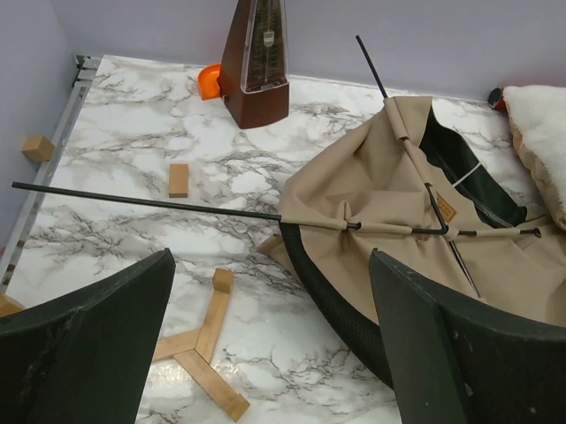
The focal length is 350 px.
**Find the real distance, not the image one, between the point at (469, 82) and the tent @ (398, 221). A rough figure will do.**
449 millimeters

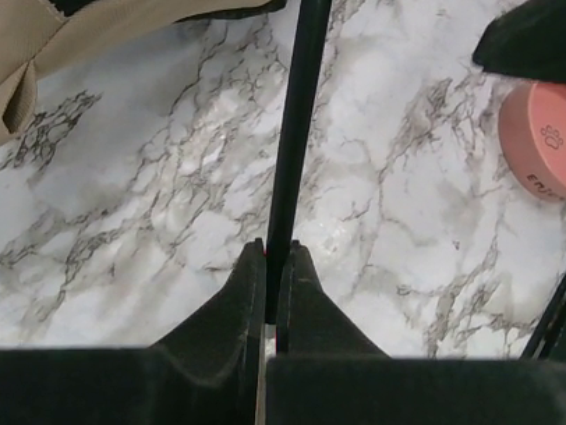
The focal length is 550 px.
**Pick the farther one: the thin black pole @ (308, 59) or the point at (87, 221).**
the point at (87, 221)

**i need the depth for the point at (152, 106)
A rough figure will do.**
371 millimeters

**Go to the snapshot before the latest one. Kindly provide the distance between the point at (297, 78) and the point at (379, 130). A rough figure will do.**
212 millimeters

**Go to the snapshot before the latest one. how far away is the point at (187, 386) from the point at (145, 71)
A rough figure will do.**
510 millimeters

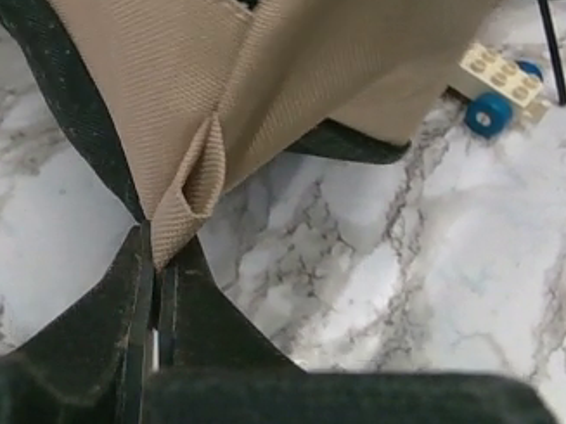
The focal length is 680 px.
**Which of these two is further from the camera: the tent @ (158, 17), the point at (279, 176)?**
the point at (279, 176)

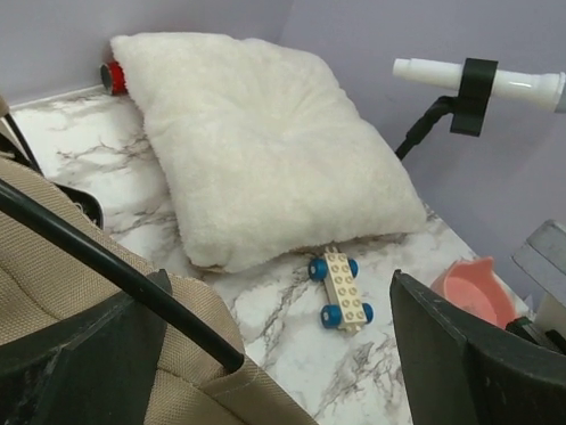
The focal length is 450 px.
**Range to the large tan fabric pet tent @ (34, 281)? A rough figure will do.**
139 millimeters

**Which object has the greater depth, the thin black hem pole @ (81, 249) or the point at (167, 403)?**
the point at (167, 403)

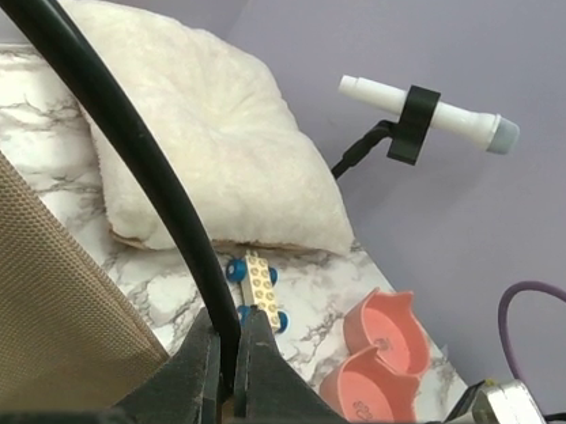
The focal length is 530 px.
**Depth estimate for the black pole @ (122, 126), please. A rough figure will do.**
87 millimeters

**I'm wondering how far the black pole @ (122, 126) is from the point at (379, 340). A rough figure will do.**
699 millimeters

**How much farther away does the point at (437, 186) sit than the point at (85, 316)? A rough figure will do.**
711 millimeters

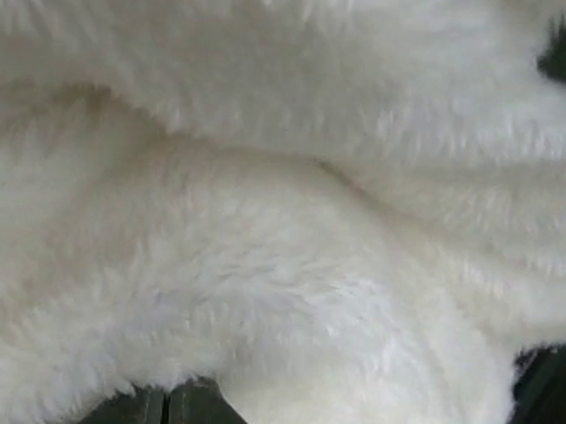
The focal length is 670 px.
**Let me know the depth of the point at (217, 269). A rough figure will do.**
115 millimeters

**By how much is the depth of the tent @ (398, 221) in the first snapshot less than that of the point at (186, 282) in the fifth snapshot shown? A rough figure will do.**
198 millimeters

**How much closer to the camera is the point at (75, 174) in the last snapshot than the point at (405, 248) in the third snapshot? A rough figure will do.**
282 millimeters

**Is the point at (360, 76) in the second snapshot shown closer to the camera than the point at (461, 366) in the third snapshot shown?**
no

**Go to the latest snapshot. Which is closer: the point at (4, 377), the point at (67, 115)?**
the point at (4, 377)

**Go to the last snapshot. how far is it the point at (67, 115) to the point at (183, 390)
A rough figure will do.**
57 millimeters

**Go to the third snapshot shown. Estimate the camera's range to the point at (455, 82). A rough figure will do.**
476 millimeters

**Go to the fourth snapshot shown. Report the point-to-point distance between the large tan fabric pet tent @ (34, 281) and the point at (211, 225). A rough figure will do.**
314 millimeters

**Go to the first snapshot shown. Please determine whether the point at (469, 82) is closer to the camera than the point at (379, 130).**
no

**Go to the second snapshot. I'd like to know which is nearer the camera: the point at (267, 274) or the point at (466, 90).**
the point at (267, 274)

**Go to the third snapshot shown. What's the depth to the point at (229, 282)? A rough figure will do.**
371 millimeters

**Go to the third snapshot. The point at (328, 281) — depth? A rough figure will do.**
385 millimeters

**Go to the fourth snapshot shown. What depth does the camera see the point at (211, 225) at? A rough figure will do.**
453 millimeters

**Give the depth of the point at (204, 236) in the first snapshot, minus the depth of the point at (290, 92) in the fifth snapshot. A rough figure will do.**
-490 millimeters

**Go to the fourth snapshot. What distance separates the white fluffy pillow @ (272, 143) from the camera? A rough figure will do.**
533 millimeters

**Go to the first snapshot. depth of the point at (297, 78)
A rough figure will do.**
648 millimeters

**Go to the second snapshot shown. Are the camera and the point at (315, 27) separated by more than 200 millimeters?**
no

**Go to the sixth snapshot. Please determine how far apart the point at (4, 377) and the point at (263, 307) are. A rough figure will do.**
45 millimeters

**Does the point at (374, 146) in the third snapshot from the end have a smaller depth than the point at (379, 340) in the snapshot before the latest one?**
yes

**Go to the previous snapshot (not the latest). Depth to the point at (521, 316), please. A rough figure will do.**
798 millimeters

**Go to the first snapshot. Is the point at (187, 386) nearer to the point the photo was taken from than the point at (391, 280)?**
no

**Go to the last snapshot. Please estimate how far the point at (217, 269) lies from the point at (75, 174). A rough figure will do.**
35 millimeters

